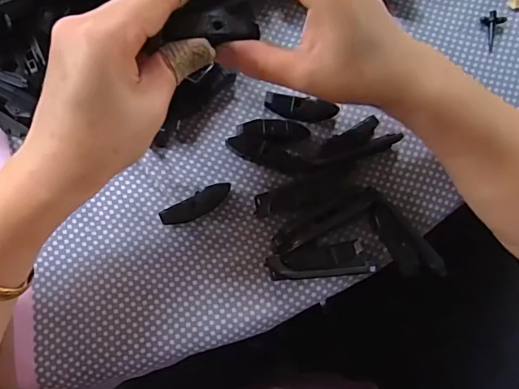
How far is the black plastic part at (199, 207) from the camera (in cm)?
31.3
